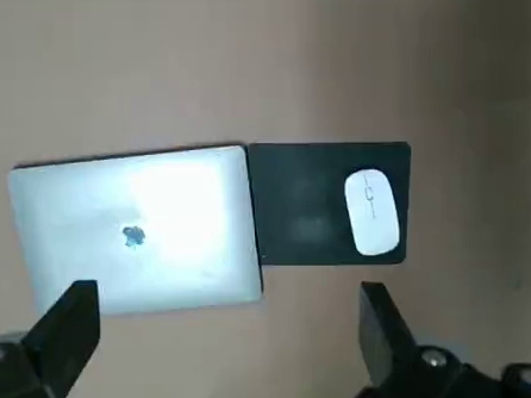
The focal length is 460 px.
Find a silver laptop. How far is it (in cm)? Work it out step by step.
Position in the image: (157, 225)
Opposite edges: (23, 246), (253, 222)
Size in the image = √((253 − 23)² + (246 − 222)²) = 231 px
Physical size ≈ 30.2 cm
Depth = focal length × physical size ÷ size in the image = 460 × 30.2 ÷ 231 = 60.1 cm
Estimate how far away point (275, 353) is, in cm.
63.1
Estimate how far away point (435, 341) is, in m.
0.62
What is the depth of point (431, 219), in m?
0.59
